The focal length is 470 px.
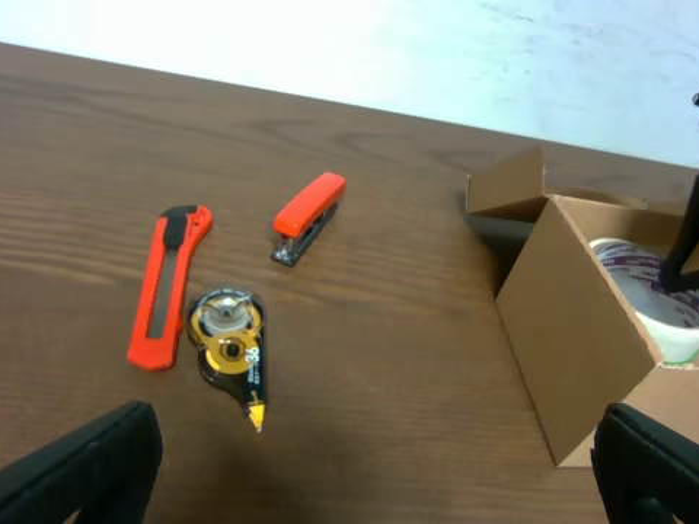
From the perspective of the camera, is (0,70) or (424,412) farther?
(0,70)

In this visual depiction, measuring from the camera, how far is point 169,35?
21.39 inches

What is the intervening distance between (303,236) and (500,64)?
377mm

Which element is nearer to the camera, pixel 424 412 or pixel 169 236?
pixel 424 412

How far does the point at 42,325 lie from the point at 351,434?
7.37 inches

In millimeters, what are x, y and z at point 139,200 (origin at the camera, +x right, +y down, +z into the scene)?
(-165, -48, 379)

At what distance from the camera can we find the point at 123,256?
12.97 inches

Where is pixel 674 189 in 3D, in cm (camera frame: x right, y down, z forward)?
(43.0, -9.5, 59.9)

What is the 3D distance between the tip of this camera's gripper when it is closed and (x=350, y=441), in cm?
17.4

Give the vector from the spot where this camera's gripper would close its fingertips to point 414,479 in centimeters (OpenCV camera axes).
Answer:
(3.0, 8.1, 15.1)

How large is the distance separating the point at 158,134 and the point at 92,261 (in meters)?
0.181

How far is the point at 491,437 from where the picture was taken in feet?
0.897

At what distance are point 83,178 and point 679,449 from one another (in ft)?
1.387

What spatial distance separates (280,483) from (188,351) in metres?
0.096

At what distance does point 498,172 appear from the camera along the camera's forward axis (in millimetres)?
373

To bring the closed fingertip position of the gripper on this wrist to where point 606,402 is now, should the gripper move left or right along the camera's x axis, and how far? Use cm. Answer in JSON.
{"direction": "right", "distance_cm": 12.5}

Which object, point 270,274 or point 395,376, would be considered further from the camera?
point 270,274

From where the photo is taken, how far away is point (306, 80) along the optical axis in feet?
1.904

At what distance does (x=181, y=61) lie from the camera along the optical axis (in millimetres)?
563

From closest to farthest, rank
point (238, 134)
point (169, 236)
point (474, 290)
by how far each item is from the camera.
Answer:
point (169, 236), point (474, 290), point (238, 134)

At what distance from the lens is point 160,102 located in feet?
1.660

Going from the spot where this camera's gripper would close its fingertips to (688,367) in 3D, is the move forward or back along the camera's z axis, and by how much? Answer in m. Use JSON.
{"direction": "forward", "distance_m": 0.108}

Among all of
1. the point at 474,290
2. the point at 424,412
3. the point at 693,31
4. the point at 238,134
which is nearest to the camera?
the point at 424,412

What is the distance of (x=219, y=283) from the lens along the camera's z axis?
0.328 meters

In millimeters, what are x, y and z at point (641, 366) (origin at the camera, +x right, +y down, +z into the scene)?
(134, 48, 208)

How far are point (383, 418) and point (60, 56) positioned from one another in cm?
54.6

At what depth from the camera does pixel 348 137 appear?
0.529 meters
